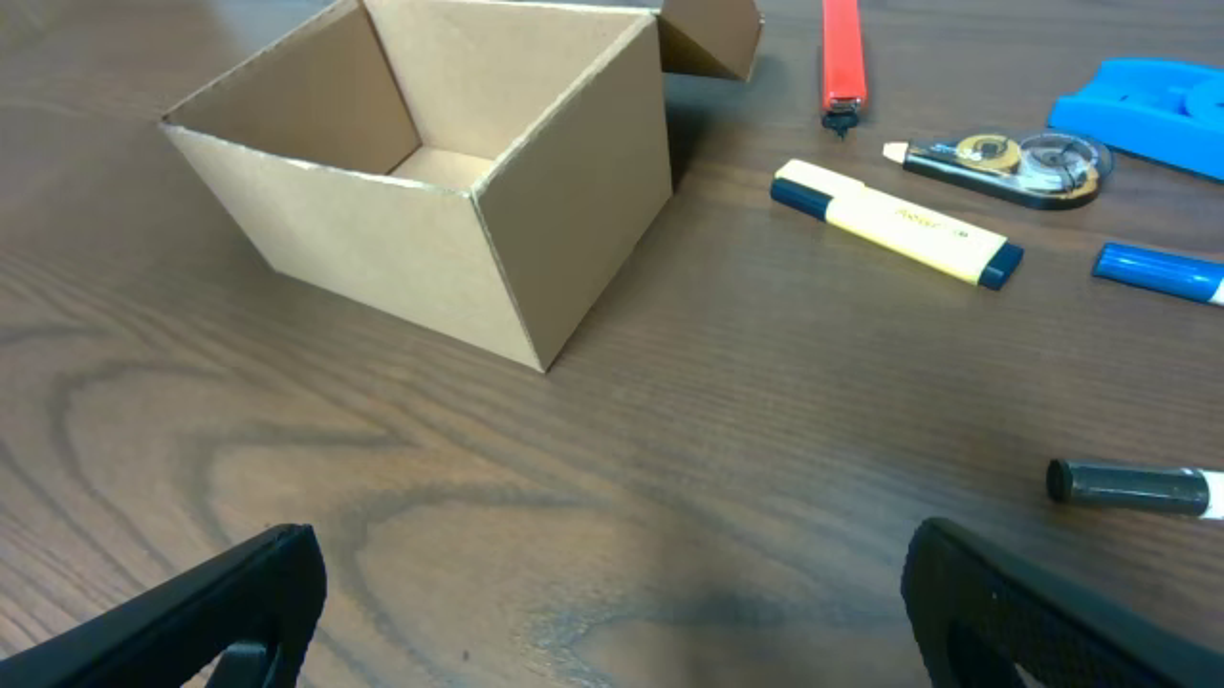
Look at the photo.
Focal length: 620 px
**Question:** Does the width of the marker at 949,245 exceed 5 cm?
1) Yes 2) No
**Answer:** 2

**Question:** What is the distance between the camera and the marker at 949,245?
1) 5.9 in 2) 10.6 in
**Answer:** 2

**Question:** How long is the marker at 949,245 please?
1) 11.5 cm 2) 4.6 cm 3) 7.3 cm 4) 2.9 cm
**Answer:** 1

